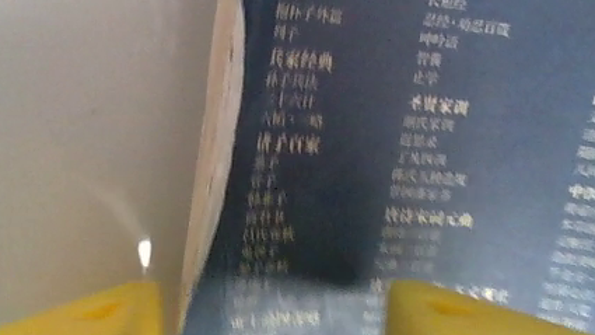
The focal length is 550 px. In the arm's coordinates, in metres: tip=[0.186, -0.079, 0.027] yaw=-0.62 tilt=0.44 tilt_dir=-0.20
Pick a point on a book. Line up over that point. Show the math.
Book: pixel (459, 46)
Where the gripper would land: (266, 300)
Error right in the image ≈ 0.033 m
Error up in the image ≈ 0.042 m
Image right, in the arm's axes = (cos(yaw), sin(yaw)) = (cos(-0.62), sin(-0.62)) = (0.814, -0.581)
Image up, in the arm's axes = (-sin(yaw), cos(yaw)) = (0.581, 0.814)
Move = error right * image right + error up * image up = 0.033 * (0.814, -0.581) + 0.042 * (0.581, 0.814) = (0.051, 0.015) m
Target = tip + move = (0.186, -0.079) + (0.051, 0.015) = (0.237, -0.064) m
Length of the move = sqrt(0.051^2 + 0.015^2) = 0.053 m
Lined up before moving (within 0.02 m)? 0.053 >= 0.02, so no
